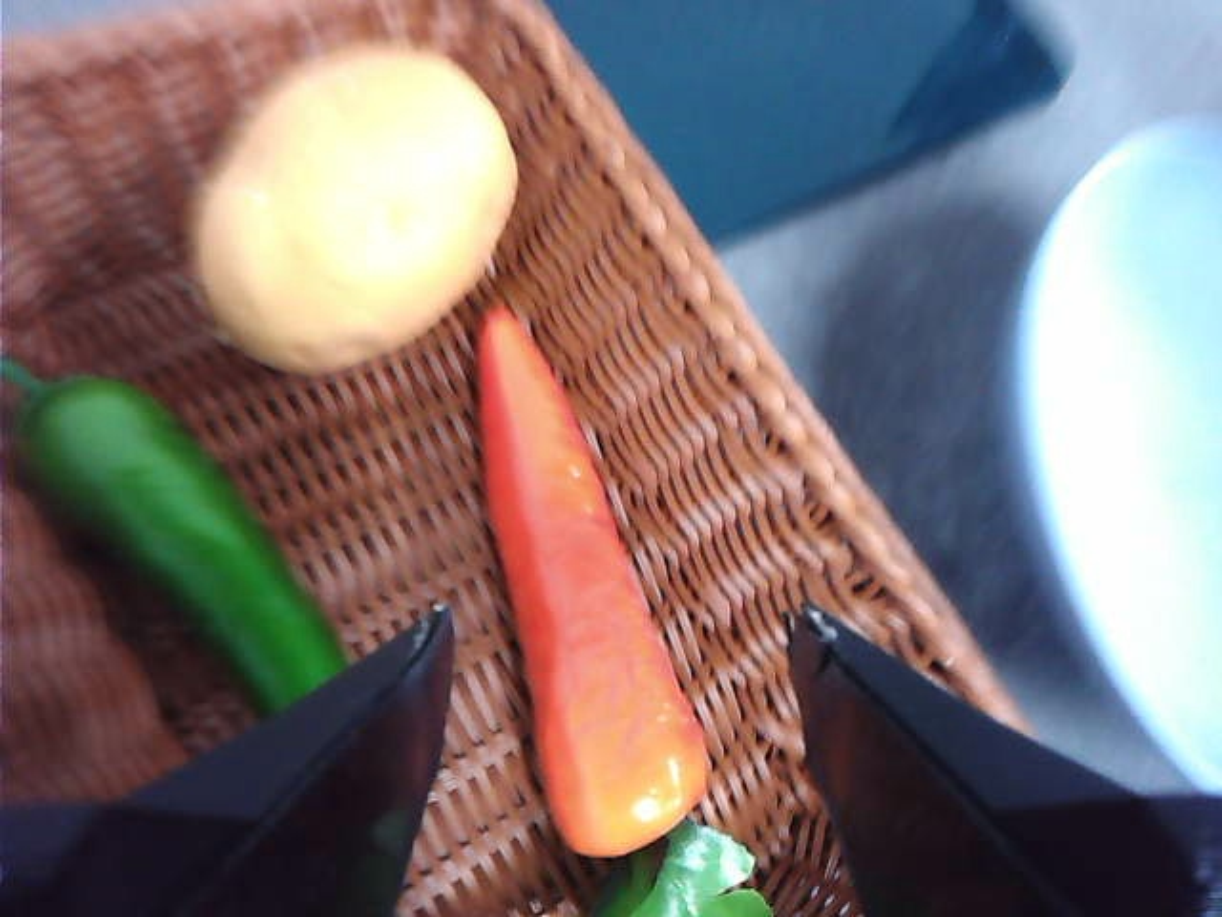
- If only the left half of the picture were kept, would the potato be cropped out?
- no
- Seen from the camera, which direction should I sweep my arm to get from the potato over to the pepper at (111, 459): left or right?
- left
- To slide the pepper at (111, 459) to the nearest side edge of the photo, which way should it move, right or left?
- left
